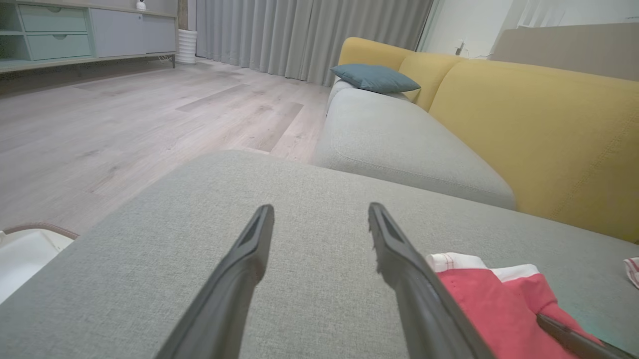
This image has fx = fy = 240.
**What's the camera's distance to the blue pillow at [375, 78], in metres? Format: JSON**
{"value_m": 1.57}

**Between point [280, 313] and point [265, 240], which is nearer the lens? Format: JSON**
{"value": "point [265, 240]"}

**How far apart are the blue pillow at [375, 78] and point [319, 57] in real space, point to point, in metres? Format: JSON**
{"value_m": 2.17}

